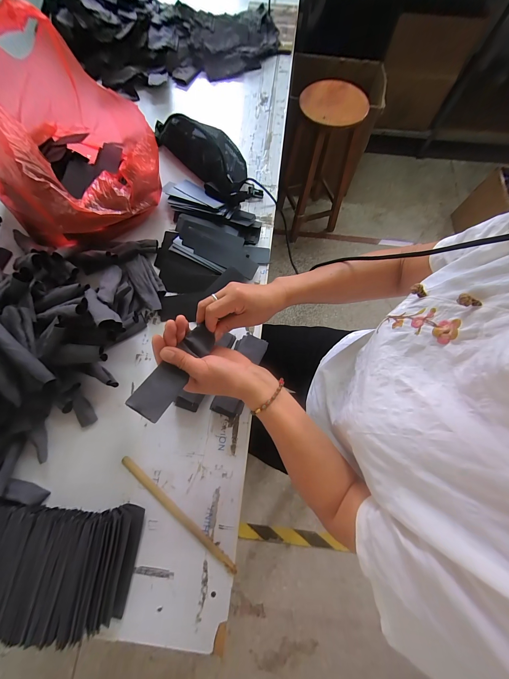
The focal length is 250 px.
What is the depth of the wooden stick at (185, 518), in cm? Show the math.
Endpoints: (122, 458), (236, 572)
Physical size ≈ 28.2 cm
Apparent size = √((236 - 122)² + (572 - 458)²) = 161 px
Depth = focal length × physical size / apparent size = 250 × 28.2 / 161 = 43.8 cm
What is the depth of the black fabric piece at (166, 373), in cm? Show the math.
Endpoints: (210, 332), (139, 414)
Physical size ≈ 14.3 cm
Apparent size = √((210 - 139)² + (414 - 332)²) = 108 px
Depth = focal length × physical size / apparent size = 250 × 14.3 / 108 = 33.1 cm
